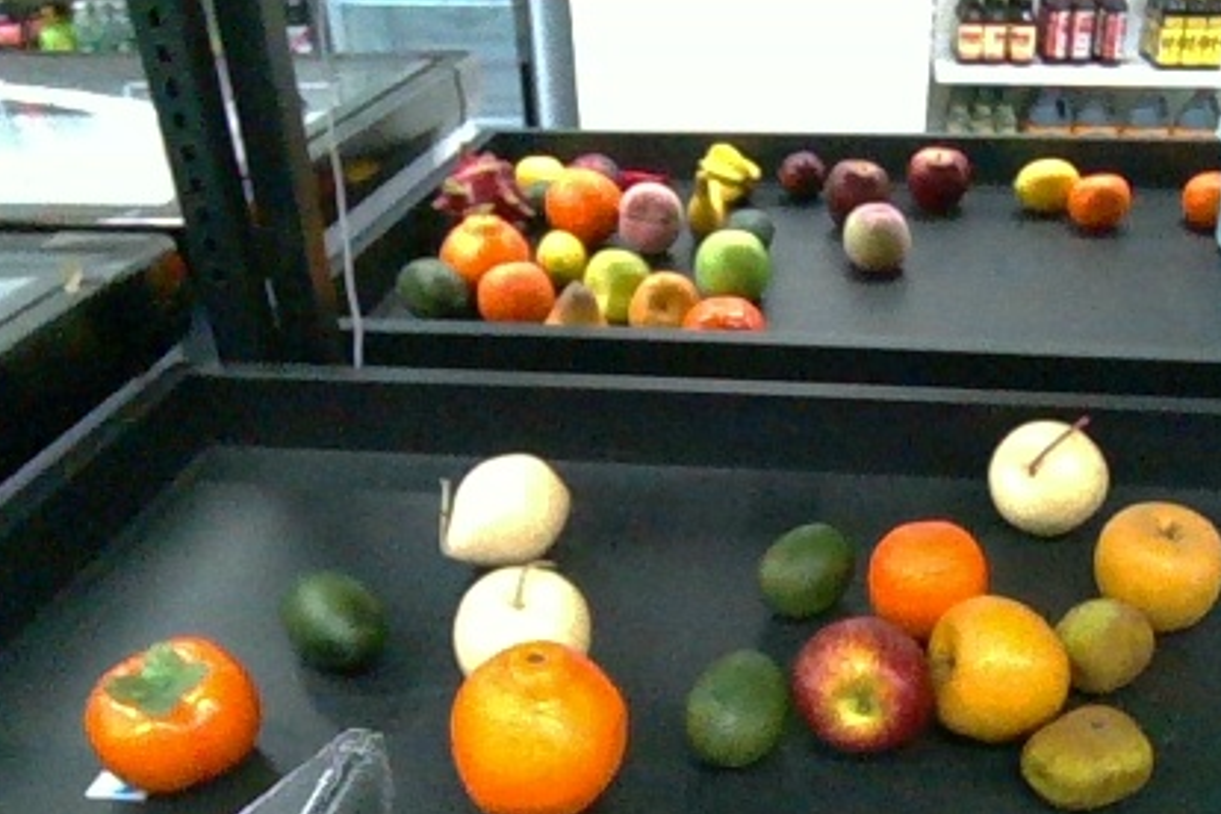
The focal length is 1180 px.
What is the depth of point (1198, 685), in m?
0.774
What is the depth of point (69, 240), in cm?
112.2
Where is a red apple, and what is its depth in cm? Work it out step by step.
Pixel: (862, 673)
Edges: (849, 617), (872, 754)
Size in the image = sqrt((872 - 849)^2 + (754 - 617)^2) = 139 px
True size: about 8.2 cm
Depth = focal length * true size / size in the image = 1180 * 8.2 / 139 = 69.6 cm
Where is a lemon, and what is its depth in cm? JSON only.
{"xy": [1045, 181], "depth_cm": 201.0}
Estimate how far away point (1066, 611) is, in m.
0.862
